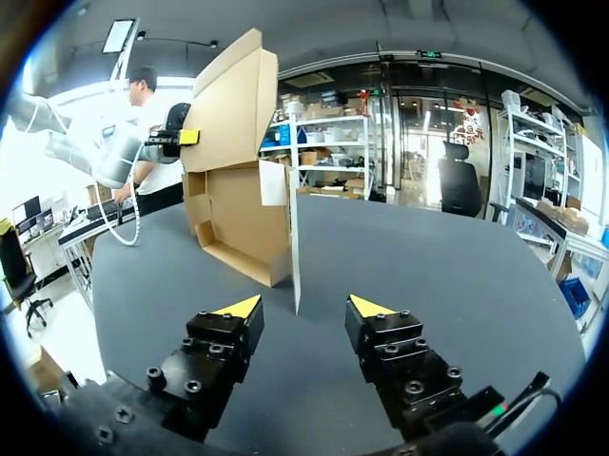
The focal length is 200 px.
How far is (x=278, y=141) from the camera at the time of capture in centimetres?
314.3

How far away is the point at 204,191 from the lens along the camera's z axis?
1.083 feet

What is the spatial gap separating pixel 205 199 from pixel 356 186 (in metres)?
2.64

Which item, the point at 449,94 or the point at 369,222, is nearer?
the point at 369,222

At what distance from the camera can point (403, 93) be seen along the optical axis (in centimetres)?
335.7

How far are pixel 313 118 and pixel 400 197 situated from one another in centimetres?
230.1

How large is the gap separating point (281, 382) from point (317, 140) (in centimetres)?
300.5

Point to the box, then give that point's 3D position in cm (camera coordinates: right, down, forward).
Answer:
[238, 204], at (-10.2, -3.6, 28.7)

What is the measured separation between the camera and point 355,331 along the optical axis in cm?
8.9

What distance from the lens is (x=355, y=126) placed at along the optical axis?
244.9 cm

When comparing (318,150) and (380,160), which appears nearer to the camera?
(380,160)

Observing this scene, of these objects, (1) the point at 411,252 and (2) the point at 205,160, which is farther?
(1) the point at 411,252

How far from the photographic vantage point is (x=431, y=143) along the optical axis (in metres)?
3.68

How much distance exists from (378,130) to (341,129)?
0.54 metres

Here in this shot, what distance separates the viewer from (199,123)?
249 mm

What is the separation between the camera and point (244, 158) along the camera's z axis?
7.36 inches

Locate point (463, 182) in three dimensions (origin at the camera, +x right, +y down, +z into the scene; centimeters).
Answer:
(130.3, -37.8, 125.3)

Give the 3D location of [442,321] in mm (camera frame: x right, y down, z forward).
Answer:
(135, 92, 149)
